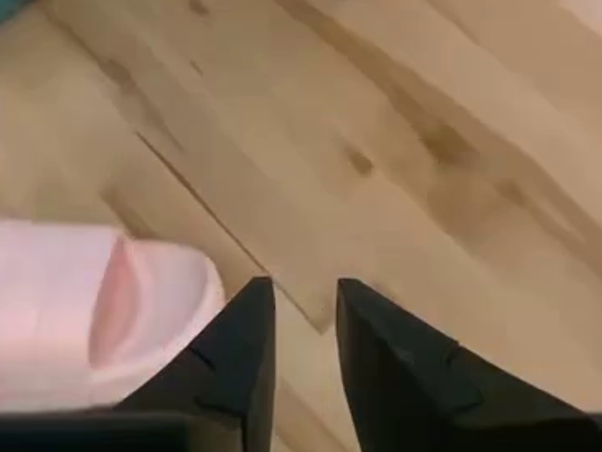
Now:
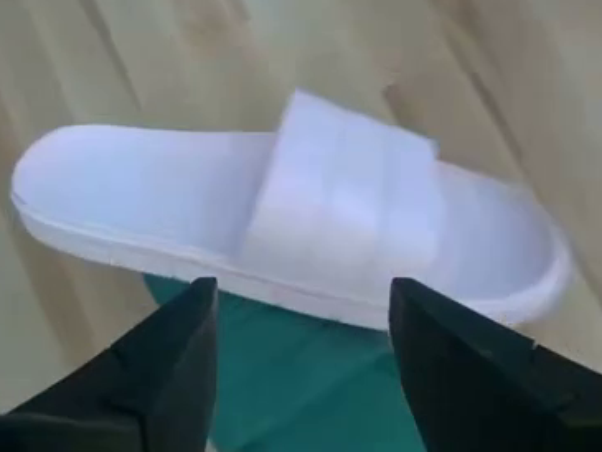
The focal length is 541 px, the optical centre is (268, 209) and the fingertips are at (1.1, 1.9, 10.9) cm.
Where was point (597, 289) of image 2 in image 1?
[302, 311]
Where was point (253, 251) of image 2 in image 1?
out of view
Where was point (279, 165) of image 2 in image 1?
out of view
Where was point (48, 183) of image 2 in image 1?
out of view
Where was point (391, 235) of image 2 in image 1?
[52, 324]
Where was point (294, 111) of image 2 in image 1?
out of view
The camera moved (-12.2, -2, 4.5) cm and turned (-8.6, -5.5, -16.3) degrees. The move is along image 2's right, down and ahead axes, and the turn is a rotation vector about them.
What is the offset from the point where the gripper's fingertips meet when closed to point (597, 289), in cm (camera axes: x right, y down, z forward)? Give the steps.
Same point in image 1: (302, 311)
Lens distortion: small
With the camera's turn undone = (302, 311) rotated by (8.6, 5.5, 16.3) degrees = (334, 243)
Parallax in x = 334 - 597 = -263 px
Pixels from centre = 334 - 268 = 66 px
Depth = (focal length * move right - pixels from centre * move ahead) / parallax = (541 * (-12.2) - 66 * 4.5) / (-263) = (-6600.2 - 297) / (-263) = -6897.2 / (-263) = 26.2 cm
Right of the camera ~ 16.1 cm
Down from the camera ~ 3.9 cm
Offset = (right, down, depth) - fingertips = (16.1, 3.9, 26.2) - (1.1, 1.9, 10.9) = (15.0, 2.0, 15.3) cm
Would closing now pinch that exact spot? no
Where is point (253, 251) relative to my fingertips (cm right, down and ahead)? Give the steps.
Same point in image 1: out of view, so can't triangulate
Estimated depth ~ 20.7 cm
Right of the camera = (x - centre x) * depth / focal length = (253 - 268) * 20.7 / 541 = -0.6 cm
Down from the camera = (y - centre y) * depth / focal length = (251 - 209) * 20.7 / 541 = 1.6 cm
Offset = (right, down, depth) - fingertips = (-0.6, 1.6, 20.7) - (1.1, 1.9, 10.9) = (-1.7, -0.3, 9.8) cm
Would closing now pinch that exact spot? no
